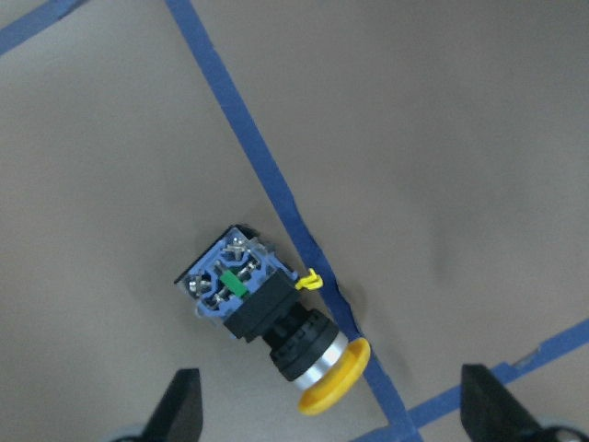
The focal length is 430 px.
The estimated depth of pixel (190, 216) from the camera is 7.6 in.
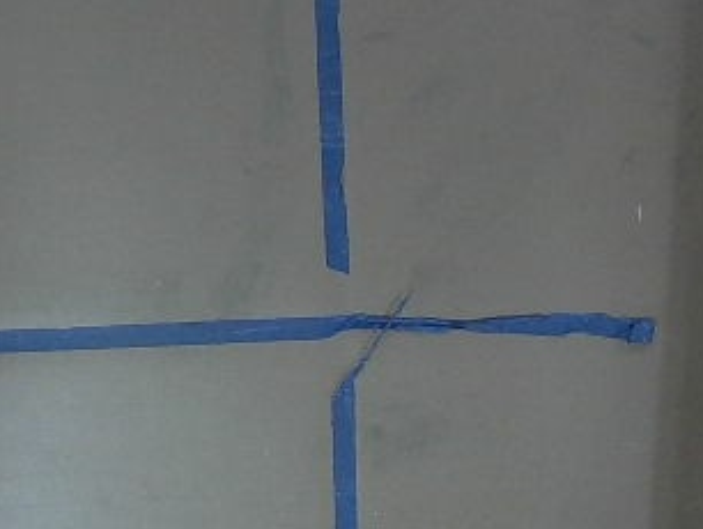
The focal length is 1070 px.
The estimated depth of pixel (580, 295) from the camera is 18.1 in.
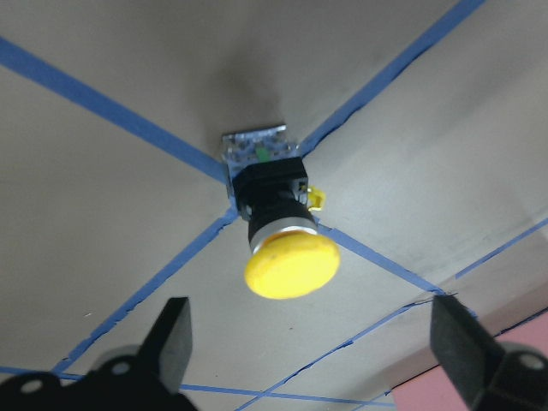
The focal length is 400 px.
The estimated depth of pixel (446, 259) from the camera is 13.5 in.
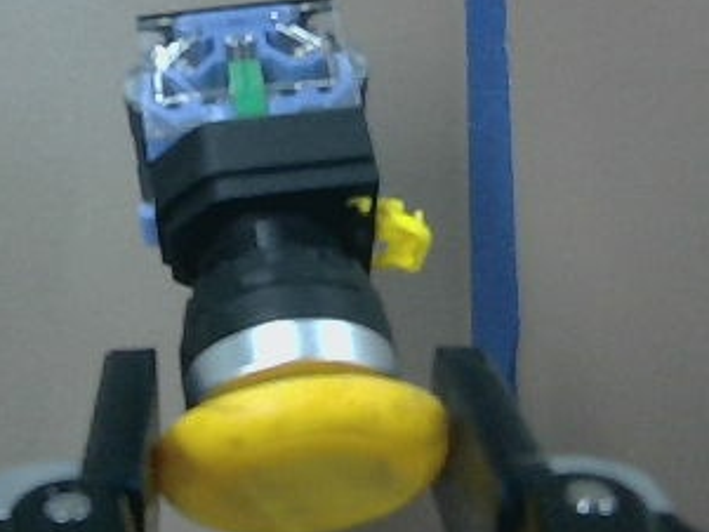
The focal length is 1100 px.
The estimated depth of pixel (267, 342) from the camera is 5.6 in.
